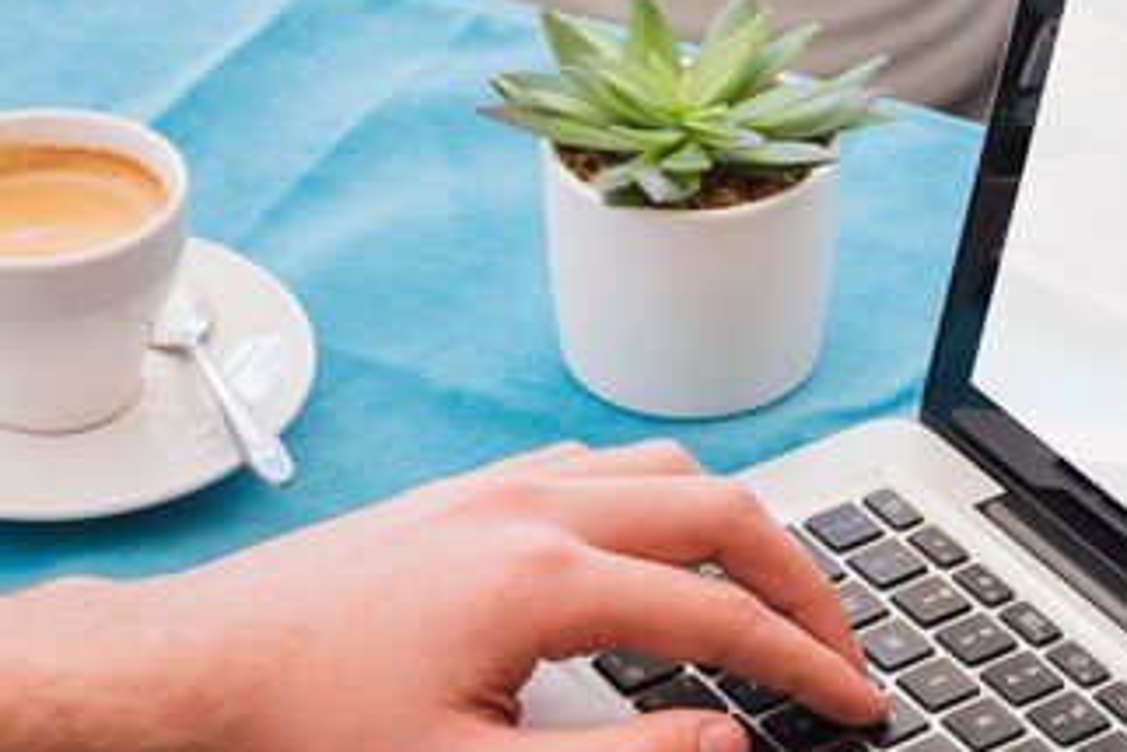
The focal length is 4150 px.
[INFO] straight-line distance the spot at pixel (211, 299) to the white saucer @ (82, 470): 8.0cm.
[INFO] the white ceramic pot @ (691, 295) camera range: 105.0cm.
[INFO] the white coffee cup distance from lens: 102.0cm.
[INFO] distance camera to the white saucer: 104.5cm.
